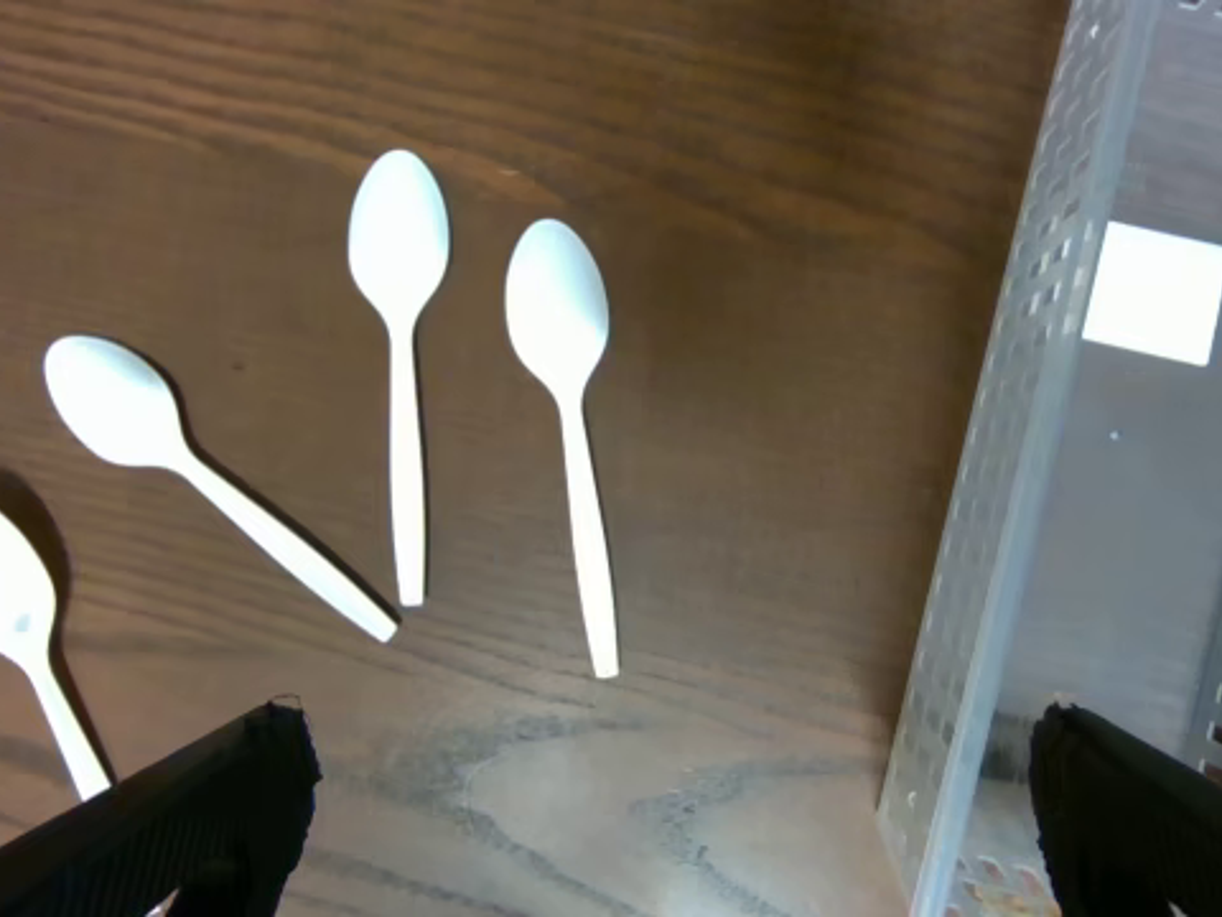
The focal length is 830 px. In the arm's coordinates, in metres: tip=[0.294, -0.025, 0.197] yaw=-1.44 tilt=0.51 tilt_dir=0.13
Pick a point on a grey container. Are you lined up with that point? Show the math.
Grey container: pixel (1167, 485)
Where the gripper would land: (657, 580)
Error right in the image ≈ 0.186 m
Error up in the image ≈ 0.037 m
Image right, in the arm's axes = (cos(yaw), sin(yaw)) = (cos(-1.44), sin(-1.44)) = (0.130, -0.991)
Image up, in the arm's axes = (-sin(yaw), cos(yaw)) = (0.991, 0.130)
Move = error right × image right + error up × image up = 0.186 × (0.130, -0.991) + 0.037 × (0.991, 0.130) = (0.061, -0.180) m
Target = tip + move = (0.294, -0.025) + (0.061, -0.180) = (0.355, -0.205) m
Distance to move = √(0.061² + (-0.180)²) = 0.190 m
Lined up (within 0.02 m)? 0.190 ≥ 0.02, so no
